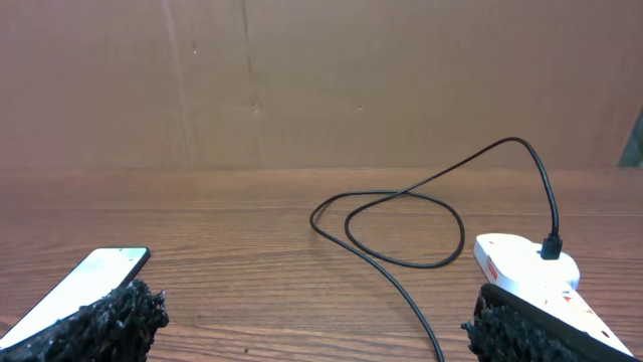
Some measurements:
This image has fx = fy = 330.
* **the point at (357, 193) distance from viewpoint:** 53.4 cm
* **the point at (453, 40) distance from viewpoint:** 52.6 cm
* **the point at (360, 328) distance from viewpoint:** 30.0 cm
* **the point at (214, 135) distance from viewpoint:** 63.2 cm
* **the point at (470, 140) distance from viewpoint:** 59.2 cm
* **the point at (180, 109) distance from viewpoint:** 61.5 cm
